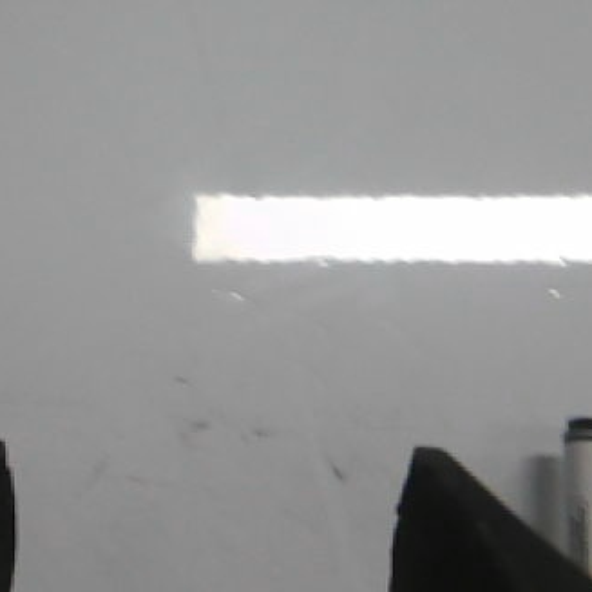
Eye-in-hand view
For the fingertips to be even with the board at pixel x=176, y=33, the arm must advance 284 millimeters.
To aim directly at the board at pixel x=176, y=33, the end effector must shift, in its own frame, up.
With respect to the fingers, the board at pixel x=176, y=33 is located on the left.
